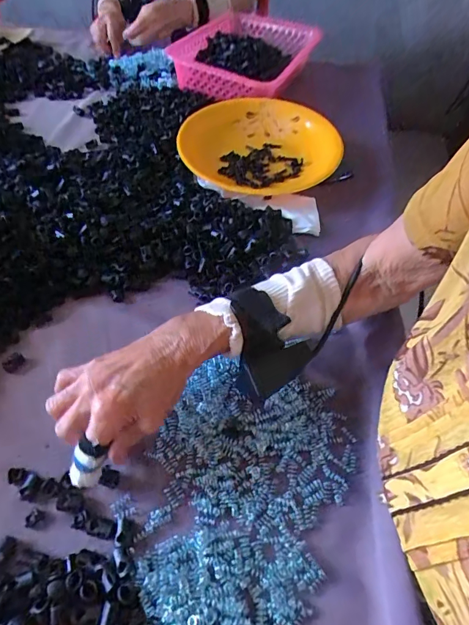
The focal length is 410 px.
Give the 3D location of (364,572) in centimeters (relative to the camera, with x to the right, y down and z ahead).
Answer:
(9.9, 19.8, 31.2)

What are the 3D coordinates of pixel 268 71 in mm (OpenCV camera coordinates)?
(65, -464, 796)

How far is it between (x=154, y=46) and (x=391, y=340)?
0.787 m

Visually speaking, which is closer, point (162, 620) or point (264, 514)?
point (162, 620)

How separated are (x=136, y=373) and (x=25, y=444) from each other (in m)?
0.146

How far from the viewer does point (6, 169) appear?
0.543 meters

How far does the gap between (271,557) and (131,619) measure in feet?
0.350

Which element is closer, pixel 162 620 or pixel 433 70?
pixel 162 620

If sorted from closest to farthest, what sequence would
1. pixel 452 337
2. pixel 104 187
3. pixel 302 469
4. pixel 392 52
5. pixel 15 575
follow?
pixel 452 337
pixel 15 575
pixel 302 469
pixel 104 187
pixel 392 52

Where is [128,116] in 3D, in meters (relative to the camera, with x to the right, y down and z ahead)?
(-0.177, -0.327, 0.689)

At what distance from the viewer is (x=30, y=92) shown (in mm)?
742

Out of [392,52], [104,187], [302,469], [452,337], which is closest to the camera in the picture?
[452,337]

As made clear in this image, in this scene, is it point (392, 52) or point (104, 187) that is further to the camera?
point (392, 52)

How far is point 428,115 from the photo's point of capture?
1.502 metres

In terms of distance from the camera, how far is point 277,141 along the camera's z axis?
692 mm

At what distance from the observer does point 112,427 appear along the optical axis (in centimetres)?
29.8

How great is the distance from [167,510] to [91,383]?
0.397 ft

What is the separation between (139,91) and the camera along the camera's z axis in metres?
0.751

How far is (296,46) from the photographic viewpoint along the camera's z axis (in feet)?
2.810

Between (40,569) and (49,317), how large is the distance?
0.790ft

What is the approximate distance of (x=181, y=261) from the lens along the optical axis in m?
0.488

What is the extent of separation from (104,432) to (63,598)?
0.368 feet

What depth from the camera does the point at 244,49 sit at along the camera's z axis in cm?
81.7
